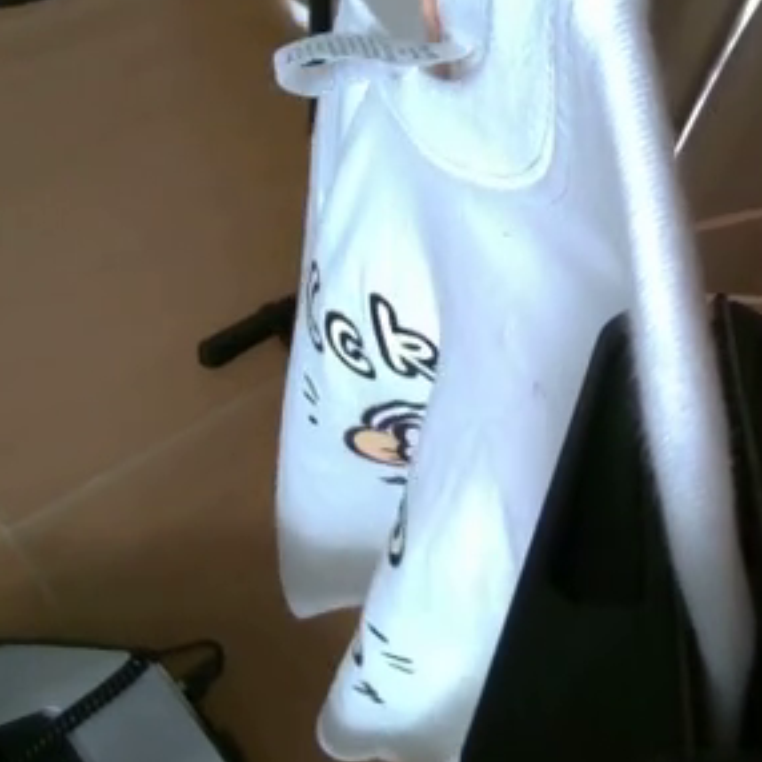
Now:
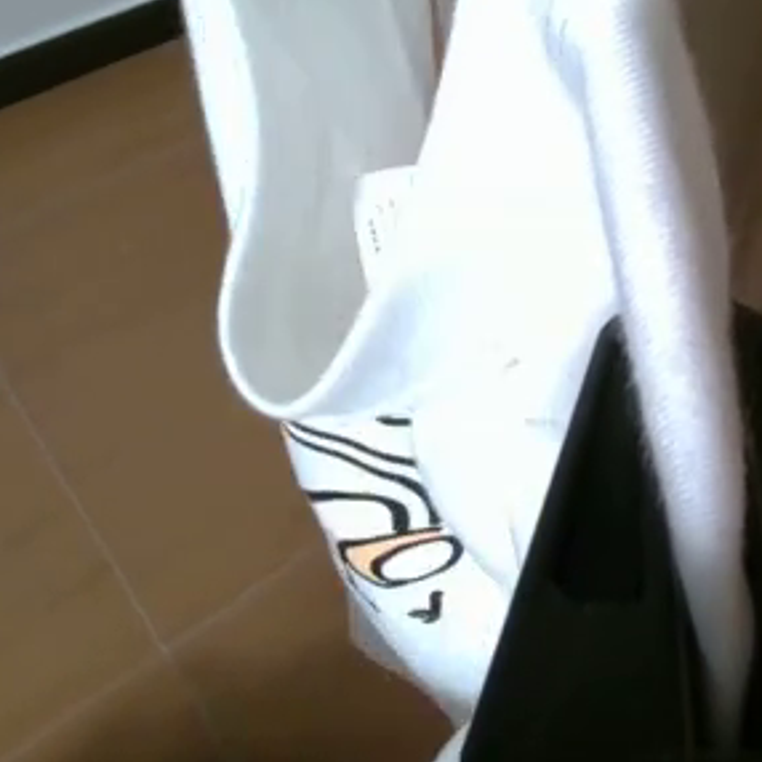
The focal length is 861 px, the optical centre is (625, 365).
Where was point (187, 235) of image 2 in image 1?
[38, 112]
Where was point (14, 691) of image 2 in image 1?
out of view
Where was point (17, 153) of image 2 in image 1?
out of view
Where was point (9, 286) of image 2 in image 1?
out of view
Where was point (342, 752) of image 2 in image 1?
[193, 630]
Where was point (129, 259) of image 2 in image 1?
out of view
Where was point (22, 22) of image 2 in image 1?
out of view
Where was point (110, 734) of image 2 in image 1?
out of view
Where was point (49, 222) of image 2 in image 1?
out of view
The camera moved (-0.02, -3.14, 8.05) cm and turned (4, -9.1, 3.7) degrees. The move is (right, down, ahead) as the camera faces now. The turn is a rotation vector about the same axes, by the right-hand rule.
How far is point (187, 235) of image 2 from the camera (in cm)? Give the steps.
Same point in image 1: (38, 112)
Lens distortion: too large to triangulate
Depth ≈ 135.1 cm
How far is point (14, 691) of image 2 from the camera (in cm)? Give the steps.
Same point in image 1: out of view, so can't triangulate
Depth ≈ 101.2 cm
